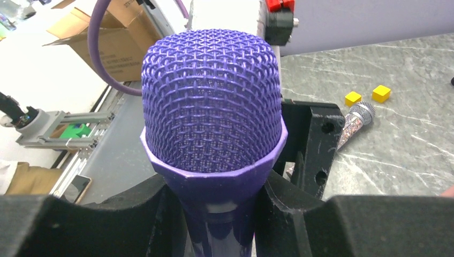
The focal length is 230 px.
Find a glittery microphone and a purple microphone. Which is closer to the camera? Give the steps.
Glittery microphone: at (360, 116), depth ≈ 47.5 cm
Purple microphone: at (213, 136), depth ≈ 6.4 cm
Compare the depths: 6.4 < 47.5
Closer to the camera: purple microphone
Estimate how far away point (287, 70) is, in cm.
69.6
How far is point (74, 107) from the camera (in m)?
2.292
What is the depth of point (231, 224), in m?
0.090
